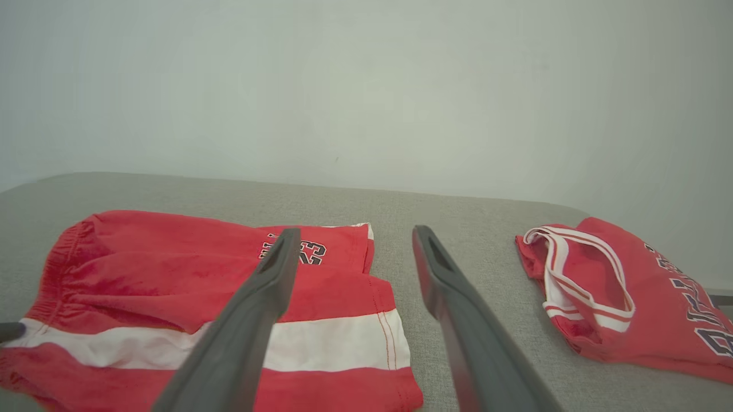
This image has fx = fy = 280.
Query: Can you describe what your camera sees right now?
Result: Two red garments with white trim and dark lettering lie on a grey surface in front of a pale wall, with my two gripper fingers in the foreground.
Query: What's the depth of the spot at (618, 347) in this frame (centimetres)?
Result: 20.1cm
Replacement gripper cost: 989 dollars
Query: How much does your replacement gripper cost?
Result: The replacement gripper costs 989 dollars.
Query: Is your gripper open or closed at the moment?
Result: It's open.
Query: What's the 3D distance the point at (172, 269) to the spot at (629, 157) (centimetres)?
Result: 80.1cm
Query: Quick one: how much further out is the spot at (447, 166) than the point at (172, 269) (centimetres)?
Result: 36.8cm
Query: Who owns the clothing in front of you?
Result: I can't tell from the photo.
